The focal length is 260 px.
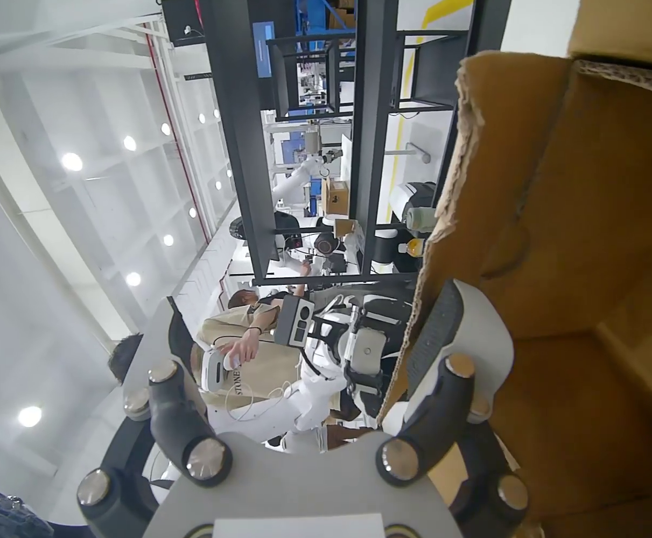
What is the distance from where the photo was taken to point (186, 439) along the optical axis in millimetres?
60

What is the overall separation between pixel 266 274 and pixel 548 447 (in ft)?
2.337

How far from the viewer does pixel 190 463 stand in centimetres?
5.5

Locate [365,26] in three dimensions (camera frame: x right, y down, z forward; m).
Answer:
(0.097, -0.599, 0.608)

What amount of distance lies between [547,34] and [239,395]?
0.925 m

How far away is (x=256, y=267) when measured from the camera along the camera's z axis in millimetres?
743

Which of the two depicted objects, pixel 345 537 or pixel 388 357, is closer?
pixel 345 537

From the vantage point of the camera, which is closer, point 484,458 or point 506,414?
point 484,458

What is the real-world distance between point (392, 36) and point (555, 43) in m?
0.293

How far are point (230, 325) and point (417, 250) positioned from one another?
0.676 m

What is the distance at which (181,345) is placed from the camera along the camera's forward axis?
96 millimetres

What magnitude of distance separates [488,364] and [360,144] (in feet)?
2.647

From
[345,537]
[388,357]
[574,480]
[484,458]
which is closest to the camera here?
[345,537]

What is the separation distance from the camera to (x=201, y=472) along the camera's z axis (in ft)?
0.176

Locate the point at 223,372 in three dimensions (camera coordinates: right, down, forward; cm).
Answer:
(-31.4, 32.0, 78.1)

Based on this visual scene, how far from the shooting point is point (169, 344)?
0.089 metres

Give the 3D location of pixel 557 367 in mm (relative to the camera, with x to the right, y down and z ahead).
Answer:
(205, 88, 225)

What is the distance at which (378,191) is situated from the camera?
64.2 centimetres

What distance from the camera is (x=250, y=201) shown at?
671mm

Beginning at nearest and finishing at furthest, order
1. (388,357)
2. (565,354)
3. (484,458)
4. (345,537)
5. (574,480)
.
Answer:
(345,537)
(484,458)
(574,480)
(565,354)
(388,357)

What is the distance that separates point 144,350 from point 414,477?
90 mm

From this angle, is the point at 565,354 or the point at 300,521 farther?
the point at 565,354

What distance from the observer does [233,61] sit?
0.552 metres
